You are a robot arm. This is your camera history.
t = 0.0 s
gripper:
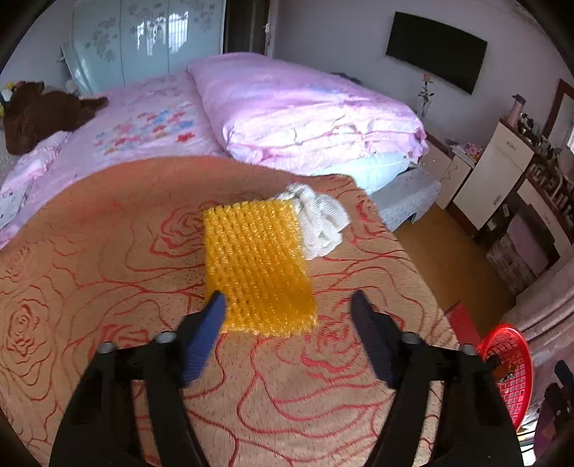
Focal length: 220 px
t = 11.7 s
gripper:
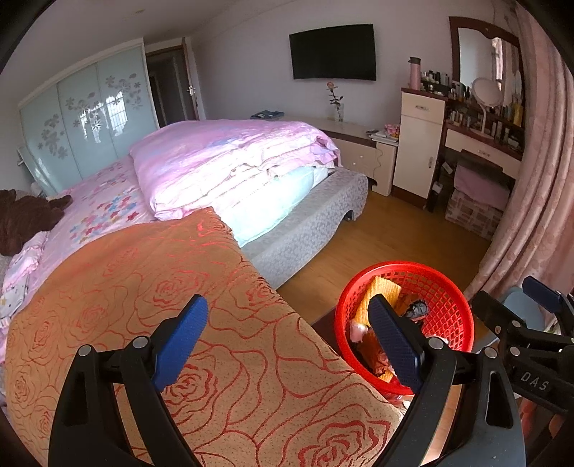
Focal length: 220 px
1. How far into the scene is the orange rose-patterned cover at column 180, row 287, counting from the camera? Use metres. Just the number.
0.252
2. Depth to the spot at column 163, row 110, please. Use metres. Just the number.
2.768
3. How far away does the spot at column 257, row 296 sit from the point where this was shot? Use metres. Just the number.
0.238
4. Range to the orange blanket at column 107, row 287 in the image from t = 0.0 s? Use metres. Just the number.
0.127
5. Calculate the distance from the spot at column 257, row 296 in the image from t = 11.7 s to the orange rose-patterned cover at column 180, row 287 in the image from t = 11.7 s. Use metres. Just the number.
0.102
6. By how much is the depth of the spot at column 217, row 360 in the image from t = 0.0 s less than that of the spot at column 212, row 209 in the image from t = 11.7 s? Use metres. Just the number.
0.297
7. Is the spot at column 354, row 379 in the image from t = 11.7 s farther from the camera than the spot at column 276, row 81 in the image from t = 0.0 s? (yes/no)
no
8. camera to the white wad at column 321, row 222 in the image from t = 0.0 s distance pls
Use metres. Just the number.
0.150
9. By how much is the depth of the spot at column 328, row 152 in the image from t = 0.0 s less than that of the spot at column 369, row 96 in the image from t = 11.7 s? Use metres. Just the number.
0.901
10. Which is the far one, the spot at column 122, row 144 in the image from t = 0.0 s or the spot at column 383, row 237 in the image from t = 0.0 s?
spot at column 122, row 144 in the image from t = 0.0 s
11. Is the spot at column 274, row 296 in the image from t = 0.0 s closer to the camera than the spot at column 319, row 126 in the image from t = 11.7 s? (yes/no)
yes
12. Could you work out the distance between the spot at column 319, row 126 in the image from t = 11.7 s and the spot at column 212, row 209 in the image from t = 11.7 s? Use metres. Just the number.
1.619
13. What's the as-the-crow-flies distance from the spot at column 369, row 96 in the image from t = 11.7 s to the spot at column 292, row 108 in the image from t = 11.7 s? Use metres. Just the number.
0.966
